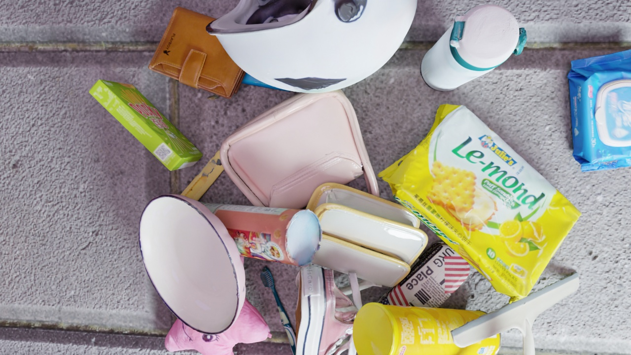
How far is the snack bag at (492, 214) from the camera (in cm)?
59.9
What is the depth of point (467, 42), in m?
0.49
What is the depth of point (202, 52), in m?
0.63
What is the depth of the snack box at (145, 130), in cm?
64.6
